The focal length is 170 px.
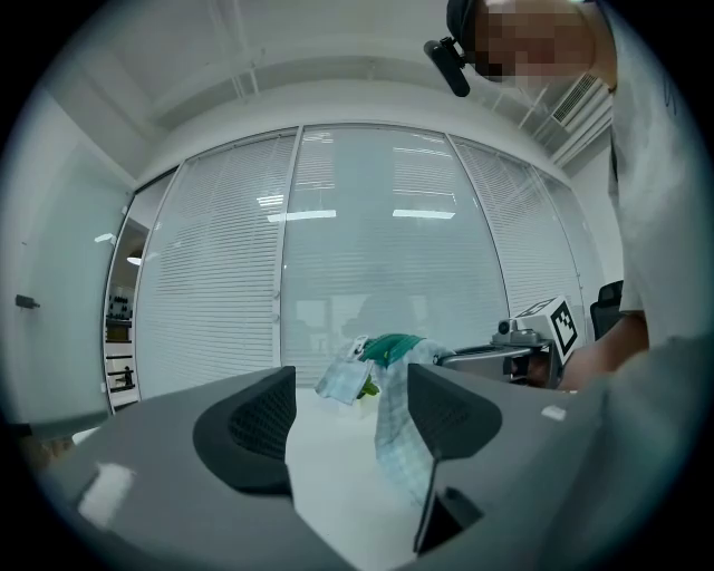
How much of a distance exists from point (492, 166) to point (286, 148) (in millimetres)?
1491

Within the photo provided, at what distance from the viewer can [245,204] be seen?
0.75m

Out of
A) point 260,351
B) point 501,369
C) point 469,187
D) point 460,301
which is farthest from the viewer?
point 469,187

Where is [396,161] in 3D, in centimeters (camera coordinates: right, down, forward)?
(22.8, -72.7, 83.5)

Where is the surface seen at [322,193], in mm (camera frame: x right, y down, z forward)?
(-170, -458, 764)

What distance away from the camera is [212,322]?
0.61 m

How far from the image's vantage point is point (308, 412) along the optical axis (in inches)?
15.49

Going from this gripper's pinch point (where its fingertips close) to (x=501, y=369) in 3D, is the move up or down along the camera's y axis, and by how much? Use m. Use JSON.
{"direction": "down", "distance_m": 0.029}

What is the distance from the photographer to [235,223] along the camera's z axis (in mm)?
721

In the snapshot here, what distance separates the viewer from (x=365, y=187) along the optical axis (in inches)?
30.63

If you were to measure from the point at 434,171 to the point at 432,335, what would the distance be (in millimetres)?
916

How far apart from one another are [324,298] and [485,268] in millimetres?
781

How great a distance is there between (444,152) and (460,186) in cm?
33.4

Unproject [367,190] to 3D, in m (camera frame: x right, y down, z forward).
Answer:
(0.051, -0.480, 0.775)

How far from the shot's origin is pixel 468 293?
2.239 ft

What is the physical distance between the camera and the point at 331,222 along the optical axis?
729 millimetres

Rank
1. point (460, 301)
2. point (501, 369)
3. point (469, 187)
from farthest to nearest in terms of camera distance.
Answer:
1. point (469, 187)
2. point (460, 301)
3. point (501, 369)

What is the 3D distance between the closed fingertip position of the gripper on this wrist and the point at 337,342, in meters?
0.55

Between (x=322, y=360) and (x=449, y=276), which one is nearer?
(x=322, y=360)

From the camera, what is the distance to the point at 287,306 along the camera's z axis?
25.48 inches

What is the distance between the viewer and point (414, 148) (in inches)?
34.41

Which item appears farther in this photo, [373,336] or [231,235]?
[231,235]

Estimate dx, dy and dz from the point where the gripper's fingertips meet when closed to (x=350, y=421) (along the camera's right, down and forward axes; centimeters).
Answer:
(-2.4, 28.4, 24.3)

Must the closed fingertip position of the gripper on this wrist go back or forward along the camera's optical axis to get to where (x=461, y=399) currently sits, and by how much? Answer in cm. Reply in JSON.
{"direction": "back", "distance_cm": 6.0}

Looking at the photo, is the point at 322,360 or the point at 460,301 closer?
the point at 322,360

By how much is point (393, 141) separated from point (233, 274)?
1.22 metres

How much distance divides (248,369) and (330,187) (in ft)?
3.00
